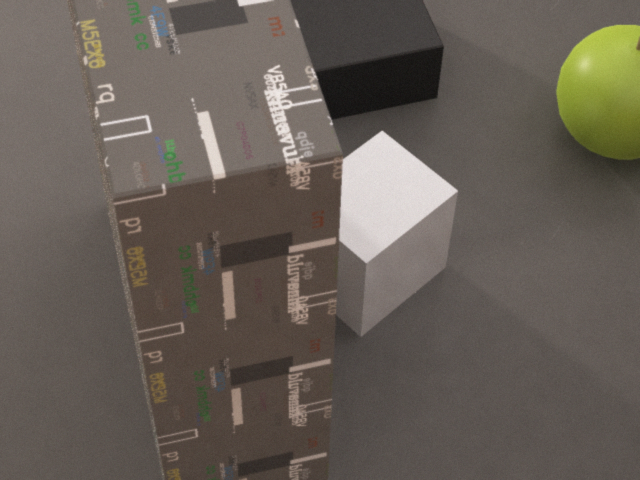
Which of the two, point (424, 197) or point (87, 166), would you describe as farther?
point (87, 166)

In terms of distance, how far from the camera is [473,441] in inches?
23.18

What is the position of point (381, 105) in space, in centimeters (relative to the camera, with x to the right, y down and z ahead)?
(3.3, -7.1, 69.8)

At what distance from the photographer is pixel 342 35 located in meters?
0.68

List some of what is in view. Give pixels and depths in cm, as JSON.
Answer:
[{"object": "block", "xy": [389, 230], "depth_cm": 58.0}]

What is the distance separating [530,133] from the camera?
69.4 centimetres

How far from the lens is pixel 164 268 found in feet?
1.13

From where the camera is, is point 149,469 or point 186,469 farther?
point 149,469

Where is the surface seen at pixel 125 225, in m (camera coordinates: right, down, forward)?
(-0.048, -0.004, 0.325)

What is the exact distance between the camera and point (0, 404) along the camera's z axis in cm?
59.6

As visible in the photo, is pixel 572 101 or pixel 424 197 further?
pixel 572 101

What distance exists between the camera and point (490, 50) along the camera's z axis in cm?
72.9

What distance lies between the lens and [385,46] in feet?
2.21

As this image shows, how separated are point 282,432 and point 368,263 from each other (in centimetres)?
14.9

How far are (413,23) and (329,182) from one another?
1.202 ft

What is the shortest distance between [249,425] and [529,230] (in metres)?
0.27

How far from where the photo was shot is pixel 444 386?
1.985 feet

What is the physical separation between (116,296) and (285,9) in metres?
0.30
